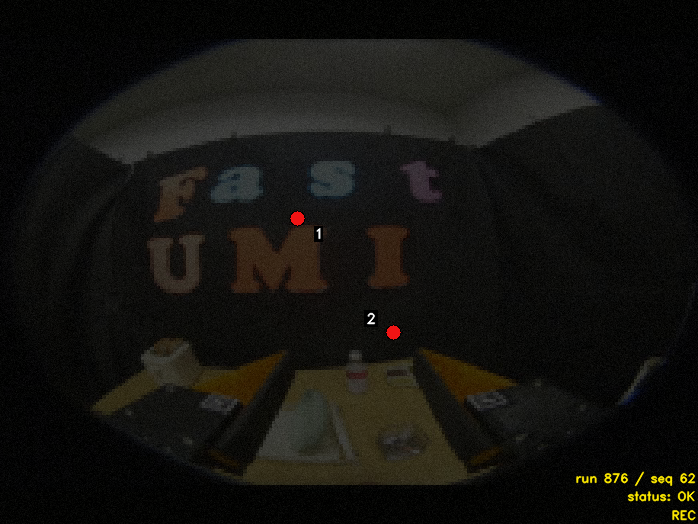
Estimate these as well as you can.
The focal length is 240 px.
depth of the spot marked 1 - 0.81 m.
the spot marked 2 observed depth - 0.85 m.
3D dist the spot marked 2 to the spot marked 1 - 0.59 m.
